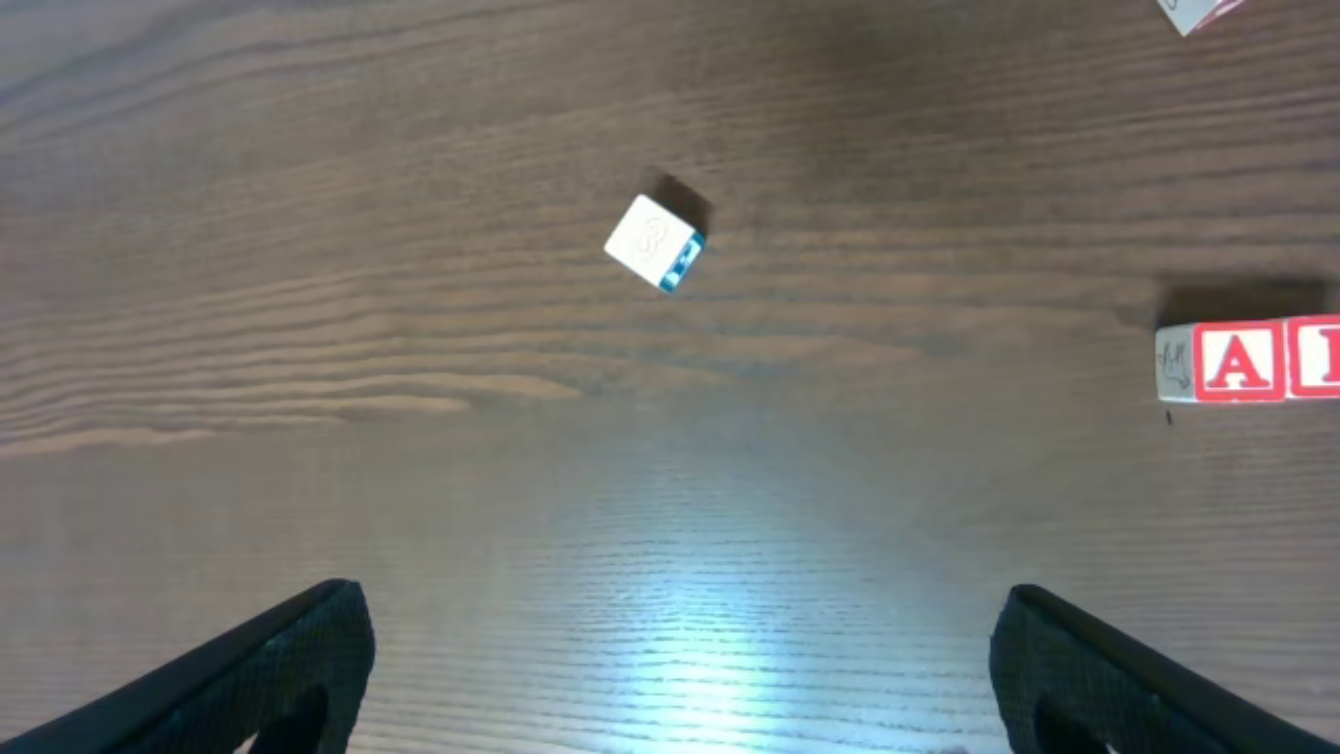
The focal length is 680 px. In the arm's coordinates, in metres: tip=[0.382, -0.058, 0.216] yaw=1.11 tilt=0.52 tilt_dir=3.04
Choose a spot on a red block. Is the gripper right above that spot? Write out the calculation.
Red block: pixel (1240, 346)
Spot straight below the gripper: (766, 467)
Gap right in the image ≈ 0.176 m
Gap up in the image ≈ 0.053 m
Image right, in the arm's axes = (cos(yaw), sin(yaw)) = (cos(1.11), sin(1.11)) = (0.445, 0.896)
Image up, in the arm's axes = (-sin(yaw), cos(yaw)) = (-0.896, 0.445)
Move = gap right × image right + gap up × image up = 0.176 × (0.445, 0.896) + 0.053 × (-0.896, 0.445) = (0.031, 0.181) m
Target = tip + move = (0.382, -0.058) + (0.031, 0.181) = (0.413, 0.123) m
Length of the move = √(0.031² + 0.181²) = 0.184 m
Lined up (within 0.02 m)? 0.184 ≥ 0.02, so no
